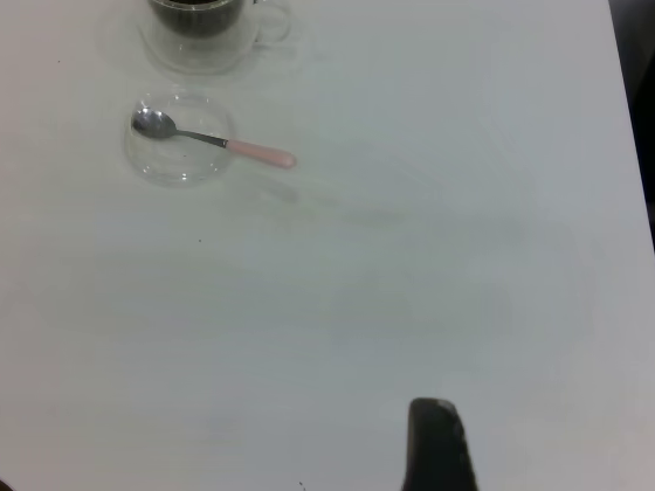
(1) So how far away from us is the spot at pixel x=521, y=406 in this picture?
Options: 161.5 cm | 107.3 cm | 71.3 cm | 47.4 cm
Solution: 47.4 cm
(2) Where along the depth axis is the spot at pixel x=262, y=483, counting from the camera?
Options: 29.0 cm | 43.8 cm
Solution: 43.8 cm
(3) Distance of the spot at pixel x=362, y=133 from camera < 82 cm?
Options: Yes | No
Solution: Yes
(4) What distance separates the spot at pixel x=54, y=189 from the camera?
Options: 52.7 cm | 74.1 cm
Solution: 52.7 cm
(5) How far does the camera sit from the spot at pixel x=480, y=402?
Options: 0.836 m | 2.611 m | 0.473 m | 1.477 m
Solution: 0.473 m
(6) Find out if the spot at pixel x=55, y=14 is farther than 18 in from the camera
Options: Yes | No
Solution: Yes
